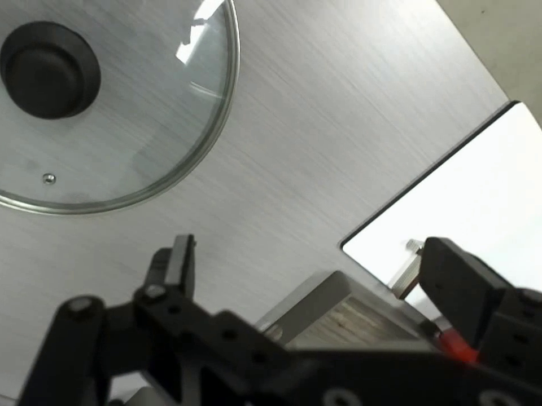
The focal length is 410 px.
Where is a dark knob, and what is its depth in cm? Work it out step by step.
Pixel: (48, 60)
Edges: (1, 79), (97, 60)
Size in the image = √((97 - 1)² + (79 - 60)²) = 98 px
Physical size ≈ 5.5 cm
Distance from the camera = focal length × physical size / size in the image = 410 × 5.5 / 98 = 23.0 cm
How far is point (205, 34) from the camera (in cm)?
28.9
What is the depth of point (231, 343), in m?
0.089
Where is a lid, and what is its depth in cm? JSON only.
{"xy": [55, 96], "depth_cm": 24.2}
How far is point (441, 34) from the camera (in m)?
0.312
